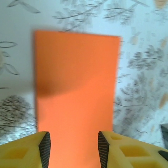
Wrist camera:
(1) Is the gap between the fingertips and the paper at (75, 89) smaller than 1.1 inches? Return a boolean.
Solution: false
